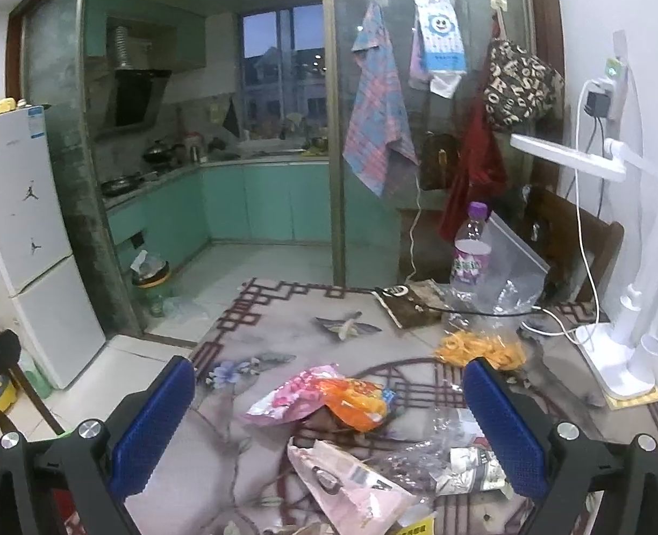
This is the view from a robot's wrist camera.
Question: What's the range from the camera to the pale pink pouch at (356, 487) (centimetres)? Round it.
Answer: 29 centimetres.

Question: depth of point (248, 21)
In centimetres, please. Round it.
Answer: 260 centimetres.

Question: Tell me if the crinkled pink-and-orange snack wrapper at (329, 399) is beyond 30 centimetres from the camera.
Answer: Yes.

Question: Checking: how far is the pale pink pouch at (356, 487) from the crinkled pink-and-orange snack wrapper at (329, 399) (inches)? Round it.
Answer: 5 inches.

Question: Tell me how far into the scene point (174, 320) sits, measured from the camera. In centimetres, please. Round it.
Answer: 192 centimetres.

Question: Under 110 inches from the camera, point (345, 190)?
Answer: Yes.

